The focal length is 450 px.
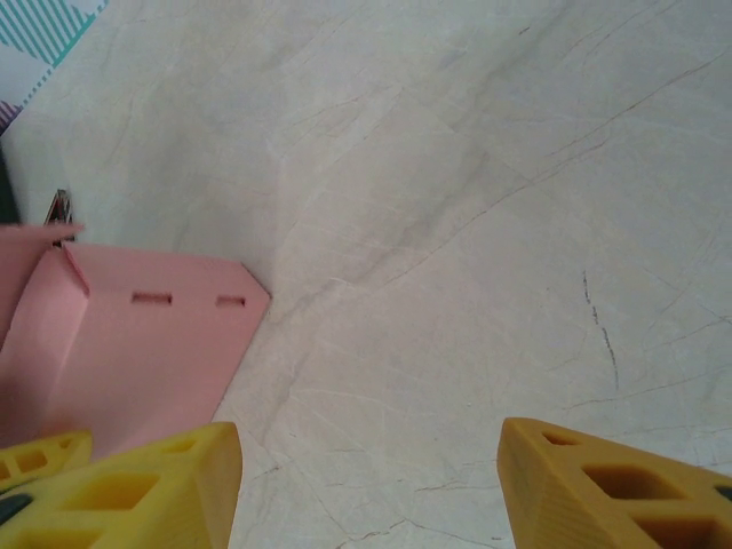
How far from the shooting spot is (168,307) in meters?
0.213

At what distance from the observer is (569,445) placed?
7.6 centimetres

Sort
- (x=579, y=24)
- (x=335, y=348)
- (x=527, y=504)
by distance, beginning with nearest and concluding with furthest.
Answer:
(x=527, y=504), (x=579, y=24), (x=335, y=348)

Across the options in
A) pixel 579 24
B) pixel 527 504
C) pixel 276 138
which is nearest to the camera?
pixel 527 504

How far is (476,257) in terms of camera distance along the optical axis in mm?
200

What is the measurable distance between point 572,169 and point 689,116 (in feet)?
0.135

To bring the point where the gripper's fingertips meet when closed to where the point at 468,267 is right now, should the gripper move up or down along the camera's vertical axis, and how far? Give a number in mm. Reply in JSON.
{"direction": "up", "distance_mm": 39}

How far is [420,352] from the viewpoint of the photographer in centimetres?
21.1

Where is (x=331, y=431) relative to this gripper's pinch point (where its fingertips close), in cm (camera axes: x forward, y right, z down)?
(14.3, -1.7, 4.7)

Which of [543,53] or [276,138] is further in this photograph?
[276,138]

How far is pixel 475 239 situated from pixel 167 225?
0.235 metres

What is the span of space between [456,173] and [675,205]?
0.284 feet

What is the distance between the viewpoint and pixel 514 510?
0.086 metres

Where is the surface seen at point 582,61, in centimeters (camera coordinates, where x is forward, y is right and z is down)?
(18.2, 9.1, -8.8)

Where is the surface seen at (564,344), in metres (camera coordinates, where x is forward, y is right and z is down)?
(0.177, 0.081, 0.027)

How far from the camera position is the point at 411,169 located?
22.2 centimetres

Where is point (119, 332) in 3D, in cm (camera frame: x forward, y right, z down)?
(19.9, -10.8, 2.5)

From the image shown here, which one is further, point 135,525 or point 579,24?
point 579,24

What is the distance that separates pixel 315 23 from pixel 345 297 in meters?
0.165

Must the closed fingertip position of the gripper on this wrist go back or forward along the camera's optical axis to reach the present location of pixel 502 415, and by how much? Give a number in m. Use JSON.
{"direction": "forward", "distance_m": 0.096}

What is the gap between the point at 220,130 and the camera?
0.306 metres

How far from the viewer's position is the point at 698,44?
0.161 metres

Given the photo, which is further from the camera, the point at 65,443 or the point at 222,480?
the point at 65,443

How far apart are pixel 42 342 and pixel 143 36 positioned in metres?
0.292

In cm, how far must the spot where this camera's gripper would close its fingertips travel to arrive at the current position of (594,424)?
11.8

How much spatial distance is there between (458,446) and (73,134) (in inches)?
17.57

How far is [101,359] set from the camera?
0.200 metres
